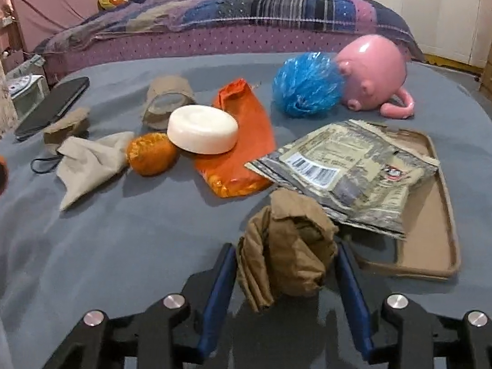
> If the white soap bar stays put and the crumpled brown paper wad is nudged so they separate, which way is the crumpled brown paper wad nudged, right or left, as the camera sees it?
right
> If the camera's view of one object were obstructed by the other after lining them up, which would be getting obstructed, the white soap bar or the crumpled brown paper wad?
the white soap bar
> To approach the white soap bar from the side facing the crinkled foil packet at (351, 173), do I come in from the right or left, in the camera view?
right
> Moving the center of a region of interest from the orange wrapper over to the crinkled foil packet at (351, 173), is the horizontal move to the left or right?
right
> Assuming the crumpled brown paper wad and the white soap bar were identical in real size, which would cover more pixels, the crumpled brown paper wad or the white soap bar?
the crumpled brown paper wad
